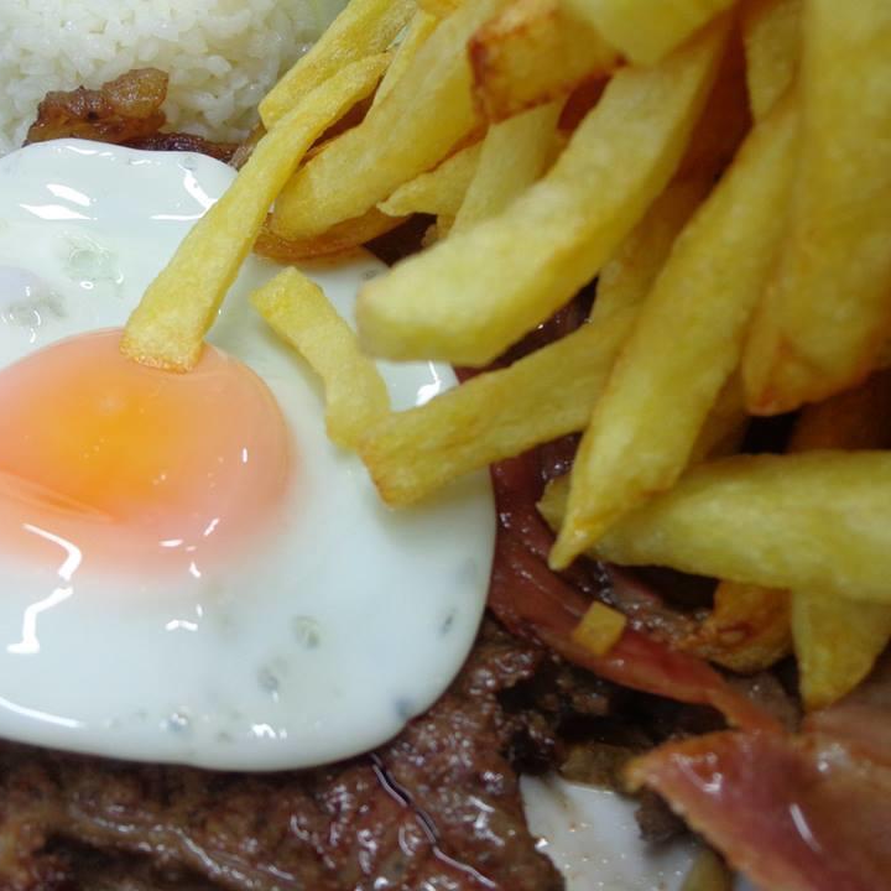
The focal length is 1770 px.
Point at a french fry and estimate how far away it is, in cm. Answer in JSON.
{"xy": [694, 358], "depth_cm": 19.5}
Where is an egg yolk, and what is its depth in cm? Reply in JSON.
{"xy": [107, 460], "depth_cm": 22.0}
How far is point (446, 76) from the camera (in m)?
0.22
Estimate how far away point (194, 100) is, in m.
0.31
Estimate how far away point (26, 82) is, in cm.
31.1
